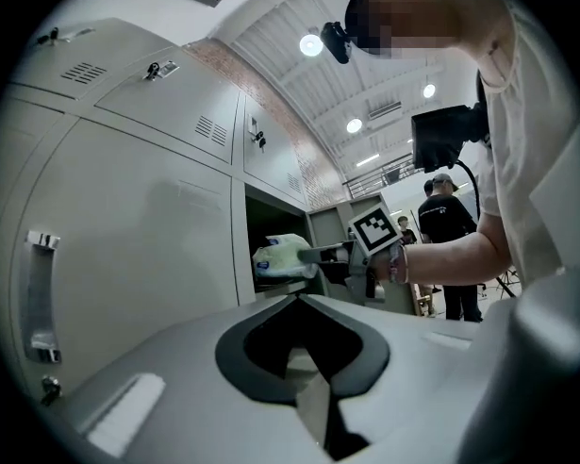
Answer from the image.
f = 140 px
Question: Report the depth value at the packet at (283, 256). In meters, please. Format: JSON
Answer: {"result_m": 0.311}

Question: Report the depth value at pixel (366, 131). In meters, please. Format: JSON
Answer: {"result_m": 3.803}

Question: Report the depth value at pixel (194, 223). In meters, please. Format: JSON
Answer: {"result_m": 0.167}

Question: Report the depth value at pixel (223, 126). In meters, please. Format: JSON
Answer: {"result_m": 0.262}

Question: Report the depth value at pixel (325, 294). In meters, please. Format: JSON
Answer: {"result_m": 0.387}

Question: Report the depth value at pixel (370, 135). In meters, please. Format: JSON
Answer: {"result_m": 3.806}

